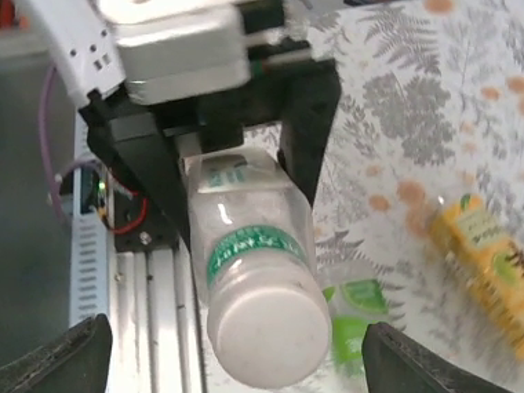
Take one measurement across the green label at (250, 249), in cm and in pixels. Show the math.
Actual size: about 3.4 cm
Opposite edges: (209, 260), (294, 239)
Apparent size = sqrt((294 - 209)^2 + (260 - 239)^2) = 88 px
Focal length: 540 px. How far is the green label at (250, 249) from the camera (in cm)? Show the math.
Depth = focal length * actual size / apparent size = 540 * 3.4 / 88 = 20.9 cm
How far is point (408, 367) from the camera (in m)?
0.109
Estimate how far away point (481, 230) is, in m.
0.506
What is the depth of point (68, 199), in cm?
63.7
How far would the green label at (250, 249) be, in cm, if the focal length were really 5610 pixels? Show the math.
Depth = focal length * actual size / apparent size = 5610 * 3.4 / 88 = 216.8 cm
